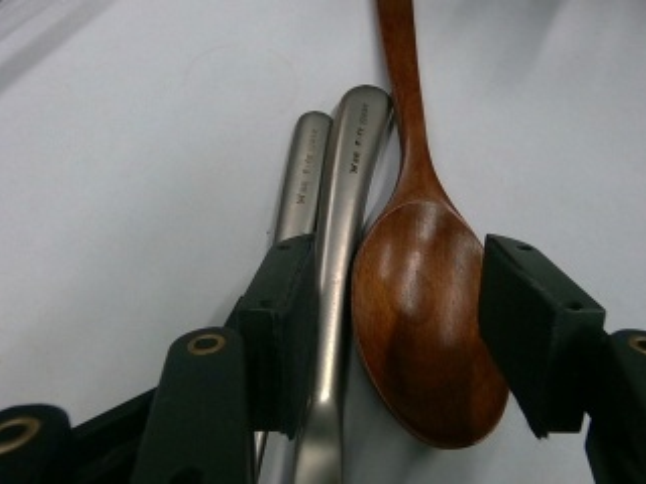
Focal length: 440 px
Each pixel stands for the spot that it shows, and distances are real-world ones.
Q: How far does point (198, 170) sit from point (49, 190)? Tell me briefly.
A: 1.7 inches
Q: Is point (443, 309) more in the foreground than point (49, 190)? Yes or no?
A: yes
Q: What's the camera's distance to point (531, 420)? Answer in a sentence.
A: The camera is 2.8 inches from point (531, 420).
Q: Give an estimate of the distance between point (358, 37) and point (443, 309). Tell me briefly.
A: Somewhere around 4.7 inches.
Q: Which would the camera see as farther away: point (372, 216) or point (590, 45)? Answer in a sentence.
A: I'd go with point (590, 45).
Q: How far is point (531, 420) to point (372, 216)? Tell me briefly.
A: 3.0 inches or so.
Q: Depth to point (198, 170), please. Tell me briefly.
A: About 5.4 inches from the camera.
